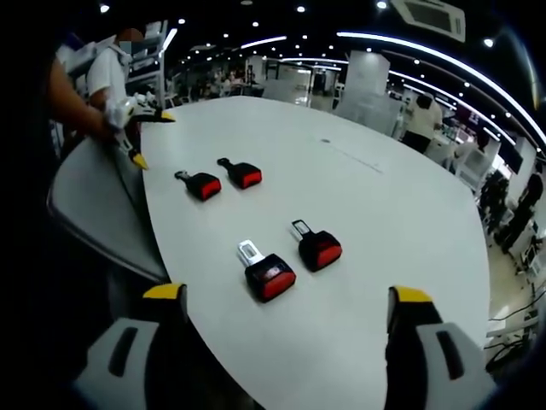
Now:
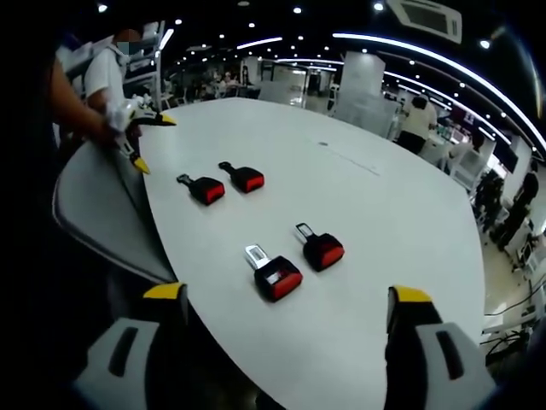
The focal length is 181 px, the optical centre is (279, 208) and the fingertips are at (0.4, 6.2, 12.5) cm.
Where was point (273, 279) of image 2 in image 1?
[265, 278]
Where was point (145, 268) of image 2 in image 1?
[141, 265]
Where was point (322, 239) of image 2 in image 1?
[319, 237]
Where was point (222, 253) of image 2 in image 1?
[215, 249]
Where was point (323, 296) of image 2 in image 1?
[319, 297]
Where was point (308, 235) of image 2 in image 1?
[304, 232]
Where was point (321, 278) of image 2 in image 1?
[316, 278]
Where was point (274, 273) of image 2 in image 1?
[266, 272]
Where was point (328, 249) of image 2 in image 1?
[325, 248]
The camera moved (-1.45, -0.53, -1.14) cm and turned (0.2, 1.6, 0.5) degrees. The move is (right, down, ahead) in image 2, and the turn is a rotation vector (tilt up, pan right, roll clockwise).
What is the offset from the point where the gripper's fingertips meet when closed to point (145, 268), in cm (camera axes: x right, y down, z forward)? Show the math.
Same point in image 1: (141, 265)
Lens distortion: too large to triangulate
Depth ≈ 18.5 cm
Right of the camera ≈ -18.3 cm
Down from the camera ≈ 8.2 cm
From the fingertips = (right, down, depth) - fingertips = (-18.3, 8.2, 18.5) - (0.4, 6.2, 12.5) = (-18.7, 2.0, 6.0) cm
Would closing now pinch that exact spot? no
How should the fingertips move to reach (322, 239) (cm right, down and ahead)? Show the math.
Same point in image 1: (319, 237)
Lens distortion: small
Corrected for the turn = (319, 237) rotated by (-0.2, -1.6, -0.5) degrees = (314, 237)
Parallax in x = 314 - 322 = -8 px, too small to triangulate
Depth ≈ 26.1 cm
Right of the camera ≈ 6.4 cm
Down from the camera ≈ 4.6 cm
From the fingertips = (right, down, depth) - fingertips = (6.4, 4.6, 26.1) - (0.4, 6.2, 12.5) = (6.0, -1.6, 13.6) cm
Would closing now pinch that exact spot? no
